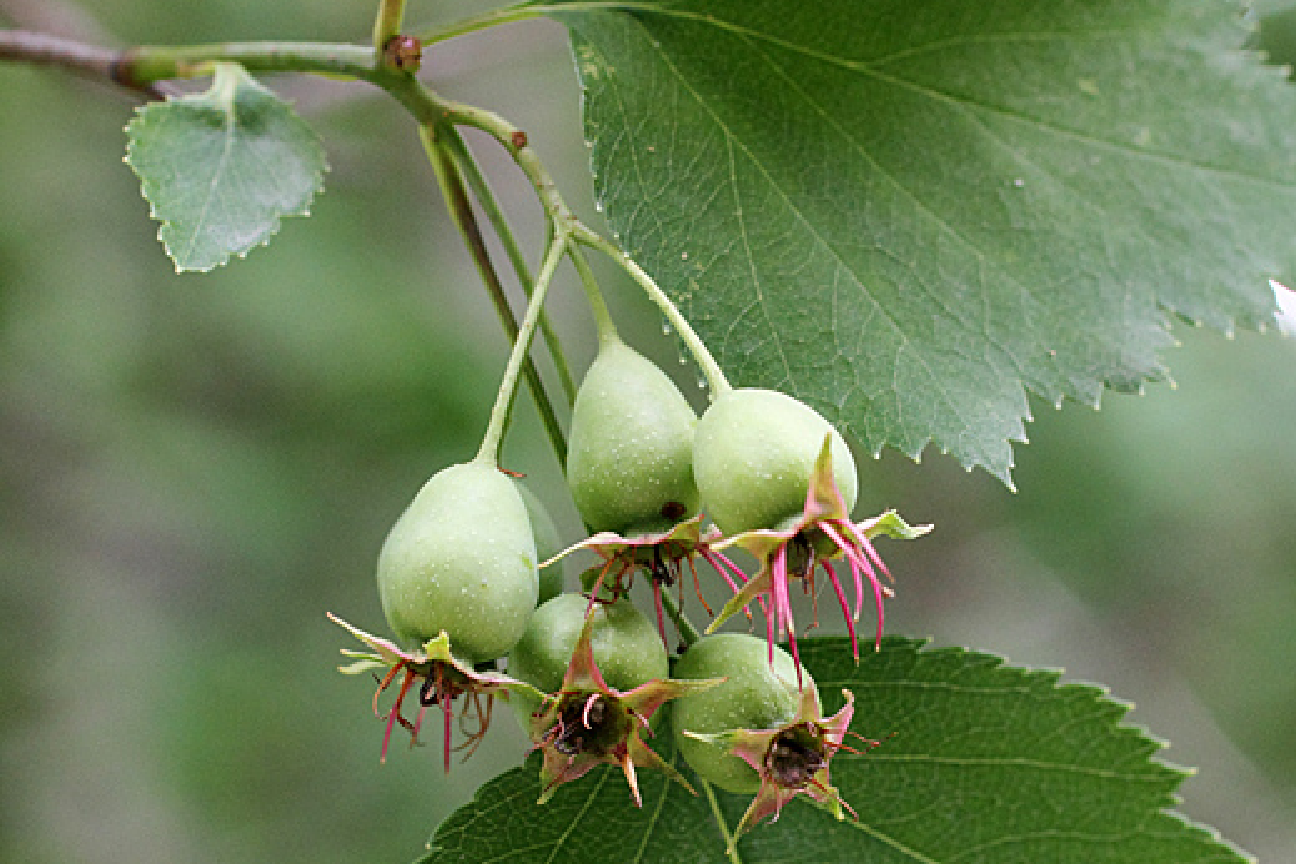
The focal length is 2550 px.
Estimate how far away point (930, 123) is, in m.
0.165
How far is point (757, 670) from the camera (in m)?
0.143
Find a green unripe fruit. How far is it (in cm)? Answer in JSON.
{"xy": [460, 565], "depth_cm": 14.0}
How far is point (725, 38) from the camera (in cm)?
16.8
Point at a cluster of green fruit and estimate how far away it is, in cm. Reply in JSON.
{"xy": [655, 535], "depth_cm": 14.5}
